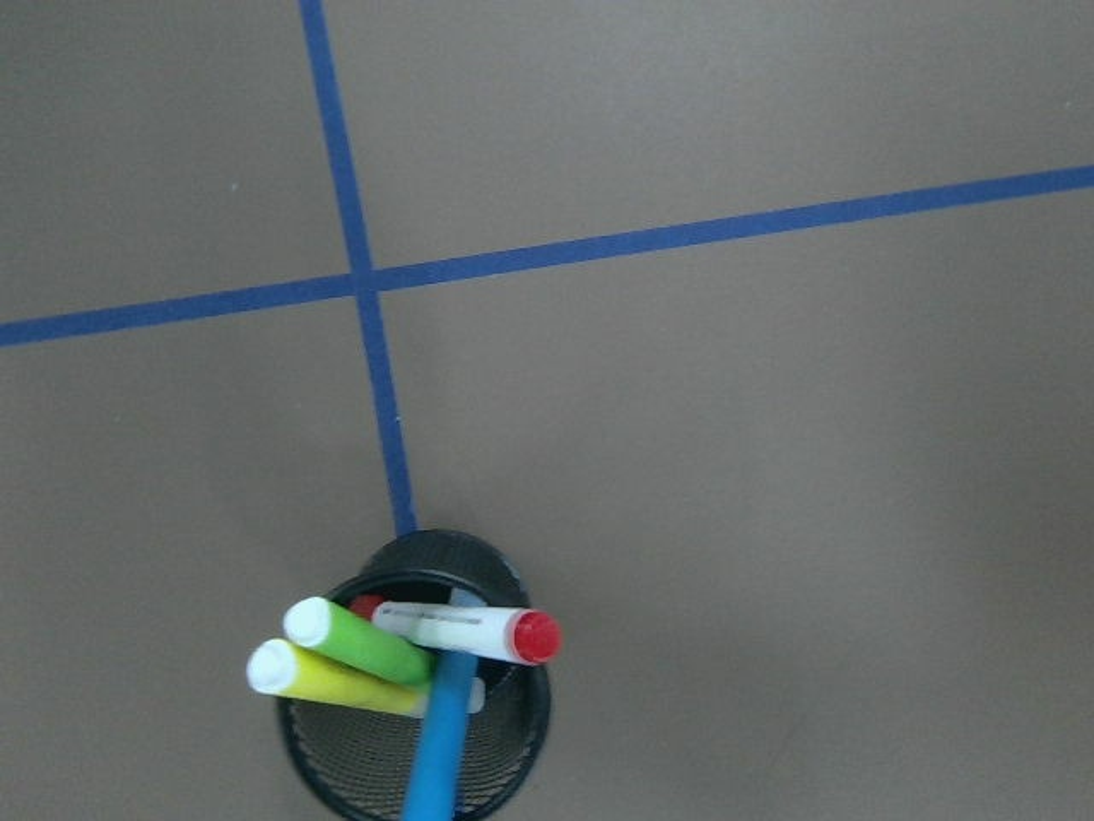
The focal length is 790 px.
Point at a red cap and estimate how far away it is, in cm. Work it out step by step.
Location: (537, 637)
Edges: (536, 611), (536, 662)
Size in pixels = 662 - 611 = 51 px
Actual size ≈ 1.4 cm
Distance from the camera = focal length × actual size / size in pixels = 790 × 1.4 / 51 = 21.7 cm
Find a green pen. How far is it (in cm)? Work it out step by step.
Location: (317, 625)
Edges: (349, 664), (369, 623)
Size in pixels = √((369 - 349)² + (664 - 623)²) = 46 px
Actual size ≈ 1.4 cm
Distance from the camera = focal length × actual size / size in pixels = 790 × 1.4 / 46 = 24.0 cm
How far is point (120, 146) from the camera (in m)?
0.347
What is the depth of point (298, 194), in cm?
35.0
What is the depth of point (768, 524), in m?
0.360
